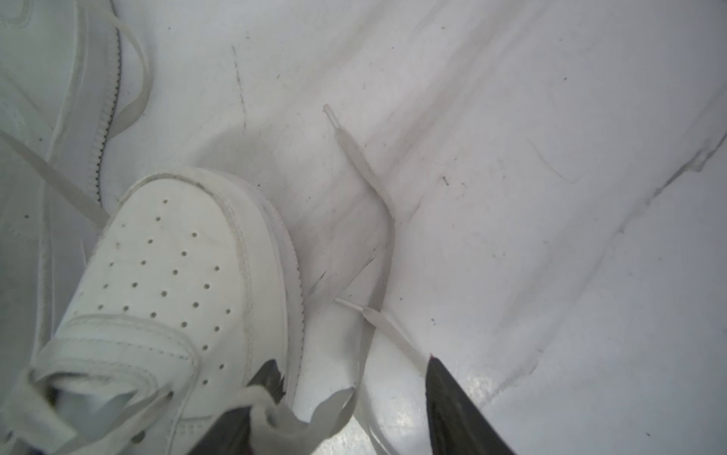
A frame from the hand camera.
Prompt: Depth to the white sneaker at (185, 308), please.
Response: Close to 4.0 in.

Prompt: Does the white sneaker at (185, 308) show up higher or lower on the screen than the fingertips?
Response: In the frame, the white sneaker at (185, 308) appears higher than the fingertips.

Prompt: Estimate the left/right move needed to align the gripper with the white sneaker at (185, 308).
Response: That's 2.7 in left.

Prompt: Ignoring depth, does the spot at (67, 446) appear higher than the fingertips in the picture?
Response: No.

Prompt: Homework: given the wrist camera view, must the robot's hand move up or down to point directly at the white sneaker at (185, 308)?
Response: Nudge it up.

